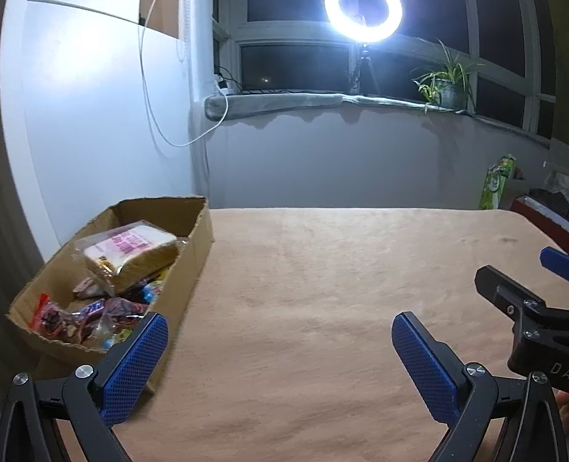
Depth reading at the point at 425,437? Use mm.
129mm
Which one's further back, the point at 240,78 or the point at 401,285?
the point at 240,78
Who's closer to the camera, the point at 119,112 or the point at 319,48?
the point at 119,112
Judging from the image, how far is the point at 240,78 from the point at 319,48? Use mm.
500mm
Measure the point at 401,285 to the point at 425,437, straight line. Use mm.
181mm
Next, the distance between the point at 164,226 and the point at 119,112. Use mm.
230mm
